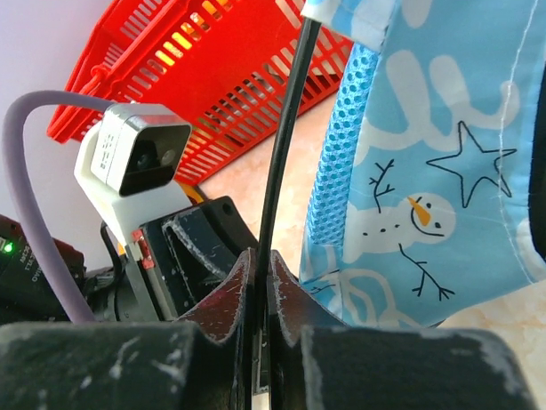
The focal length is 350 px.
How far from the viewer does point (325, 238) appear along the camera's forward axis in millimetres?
146

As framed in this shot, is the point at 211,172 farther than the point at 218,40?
Yes

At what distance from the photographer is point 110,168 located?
17.0 cm

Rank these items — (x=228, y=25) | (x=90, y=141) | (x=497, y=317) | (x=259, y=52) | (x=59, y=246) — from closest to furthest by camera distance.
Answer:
(x=90, y=141)
(x=59, y=246)
(x=497, y=317)
(x=228, y=25)
(x=259, y=52)

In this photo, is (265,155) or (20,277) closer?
(20,277)

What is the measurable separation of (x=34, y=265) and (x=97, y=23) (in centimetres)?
59.9

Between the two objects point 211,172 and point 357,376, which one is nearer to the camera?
point 357,376

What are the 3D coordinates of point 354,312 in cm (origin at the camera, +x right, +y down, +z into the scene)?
(3.9, 5.2, 16.7)

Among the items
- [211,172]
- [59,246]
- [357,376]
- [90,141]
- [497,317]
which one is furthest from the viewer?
[211,172]

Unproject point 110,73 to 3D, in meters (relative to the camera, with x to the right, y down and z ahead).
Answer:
(-0.187, -0.152, 0.401)

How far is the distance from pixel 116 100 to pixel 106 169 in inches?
12.28

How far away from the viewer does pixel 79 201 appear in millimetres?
680

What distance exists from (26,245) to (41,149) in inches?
20.93

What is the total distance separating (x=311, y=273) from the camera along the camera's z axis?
0.155 meters

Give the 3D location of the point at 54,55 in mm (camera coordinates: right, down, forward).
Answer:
(-383, -262, 607)

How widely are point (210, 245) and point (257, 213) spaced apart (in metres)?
0.319

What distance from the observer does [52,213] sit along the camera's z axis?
0.653 metres

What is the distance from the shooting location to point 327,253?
5.88 inches

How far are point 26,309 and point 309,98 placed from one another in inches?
16.20

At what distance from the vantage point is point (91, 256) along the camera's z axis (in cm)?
71.5

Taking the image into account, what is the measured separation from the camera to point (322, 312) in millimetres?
83

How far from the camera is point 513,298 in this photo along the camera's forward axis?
25.7 centimetres
